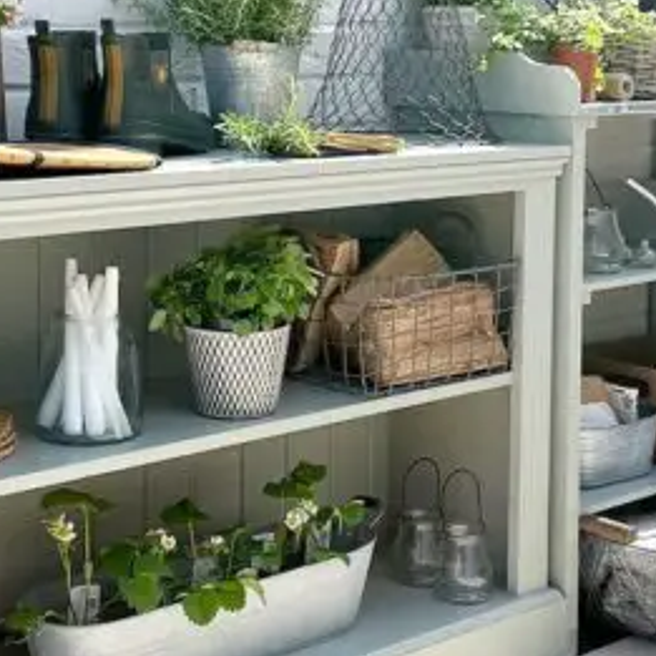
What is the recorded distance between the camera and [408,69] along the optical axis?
2812mm

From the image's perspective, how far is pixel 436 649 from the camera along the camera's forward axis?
260 cm

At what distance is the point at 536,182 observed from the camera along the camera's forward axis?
2664 mm

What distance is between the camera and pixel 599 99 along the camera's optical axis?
2.87 m

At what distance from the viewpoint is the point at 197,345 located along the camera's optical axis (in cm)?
239

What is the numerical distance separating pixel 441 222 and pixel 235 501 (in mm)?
575

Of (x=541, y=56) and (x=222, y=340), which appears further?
(x=541, y=56)

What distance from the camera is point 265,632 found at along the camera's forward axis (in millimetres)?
2491

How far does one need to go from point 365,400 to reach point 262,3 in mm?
612

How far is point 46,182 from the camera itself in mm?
2025

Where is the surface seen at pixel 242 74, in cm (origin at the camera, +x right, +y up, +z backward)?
(-13, 38, -250)

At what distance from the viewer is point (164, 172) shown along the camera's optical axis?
2170 millimetres

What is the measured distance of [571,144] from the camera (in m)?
2.71

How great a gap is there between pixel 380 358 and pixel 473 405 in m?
0.31

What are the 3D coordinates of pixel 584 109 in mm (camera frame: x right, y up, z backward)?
(410, 351, -2712)

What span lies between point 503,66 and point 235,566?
93cm

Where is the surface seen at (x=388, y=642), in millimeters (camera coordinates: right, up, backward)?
(89, -465, -2575)

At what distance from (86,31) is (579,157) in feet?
2.72

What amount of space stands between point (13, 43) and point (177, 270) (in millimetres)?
419
